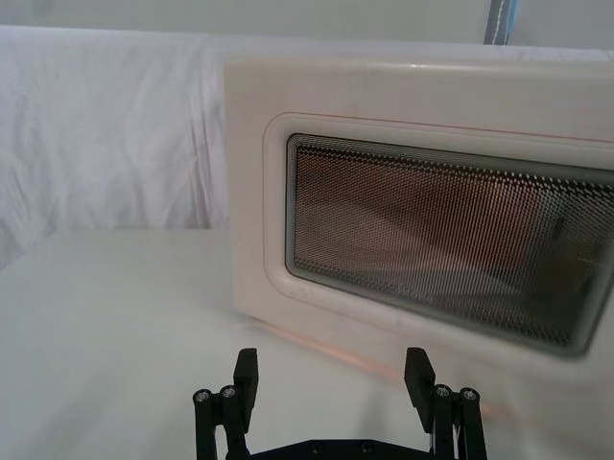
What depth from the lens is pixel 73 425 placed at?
284 mm

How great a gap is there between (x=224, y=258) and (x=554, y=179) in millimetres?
414

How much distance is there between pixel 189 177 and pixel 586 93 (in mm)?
594

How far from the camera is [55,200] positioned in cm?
67.2

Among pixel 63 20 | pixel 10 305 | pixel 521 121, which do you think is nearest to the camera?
pixel 521 121

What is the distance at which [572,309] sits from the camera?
0.256m

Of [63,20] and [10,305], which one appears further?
[63,20]

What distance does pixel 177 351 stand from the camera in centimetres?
36.1

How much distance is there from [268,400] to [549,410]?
21.5 cm

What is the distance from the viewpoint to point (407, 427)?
28.3cm

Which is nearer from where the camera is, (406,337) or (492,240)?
(492,240)

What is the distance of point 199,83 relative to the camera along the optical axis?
620 millimetres

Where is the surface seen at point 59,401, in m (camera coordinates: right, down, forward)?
(-0.202, 0.138, 0.305)

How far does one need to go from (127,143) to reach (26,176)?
18.9cm

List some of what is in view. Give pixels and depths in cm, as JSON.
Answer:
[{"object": "door", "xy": [432, 241], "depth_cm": 29.0}]

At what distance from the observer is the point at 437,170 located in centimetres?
26.8

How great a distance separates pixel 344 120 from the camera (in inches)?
11.19

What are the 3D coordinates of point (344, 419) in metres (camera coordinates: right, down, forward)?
(0.027, 0.144, 0.290)
